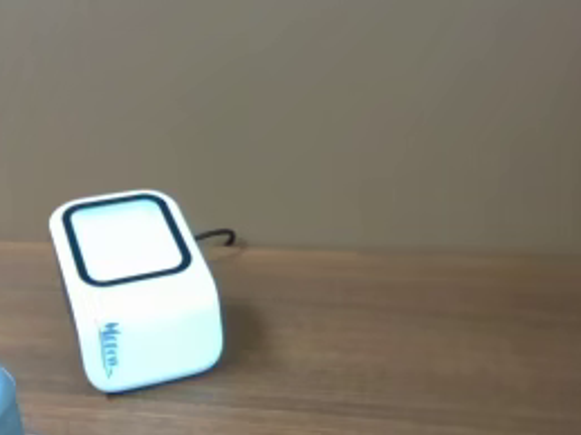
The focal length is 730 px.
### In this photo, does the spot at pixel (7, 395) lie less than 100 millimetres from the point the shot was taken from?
No

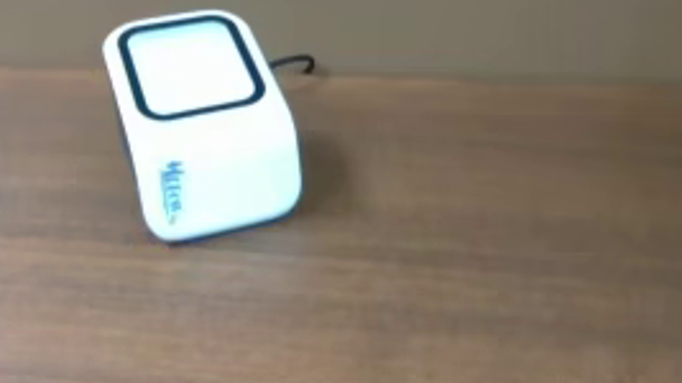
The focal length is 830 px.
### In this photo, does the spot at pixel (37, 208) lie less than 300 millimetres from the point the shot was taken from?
No

